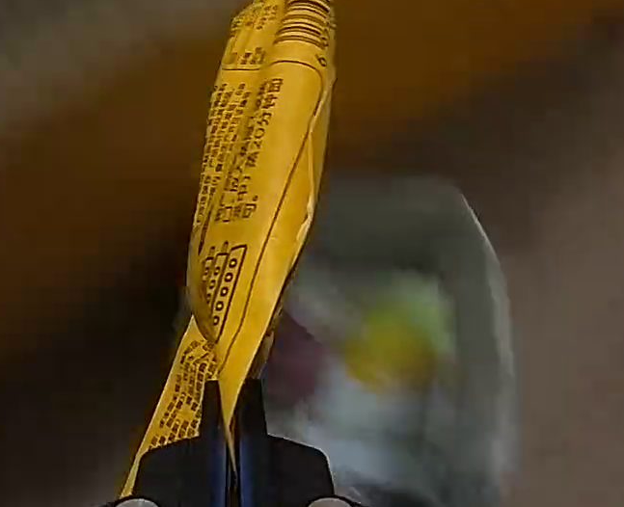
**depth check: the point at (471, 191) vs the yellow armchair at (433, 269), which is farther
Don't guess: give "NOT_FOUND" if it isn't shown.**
NOT_FOUND

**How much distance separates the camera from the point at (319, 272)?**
51.7 centimeters

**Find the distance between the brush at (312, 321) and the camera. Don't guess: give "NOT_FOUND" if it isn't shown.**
NOT_FOUND

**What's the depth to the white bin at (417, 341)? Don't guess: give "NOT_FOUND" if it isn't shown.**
49.7 centimeters

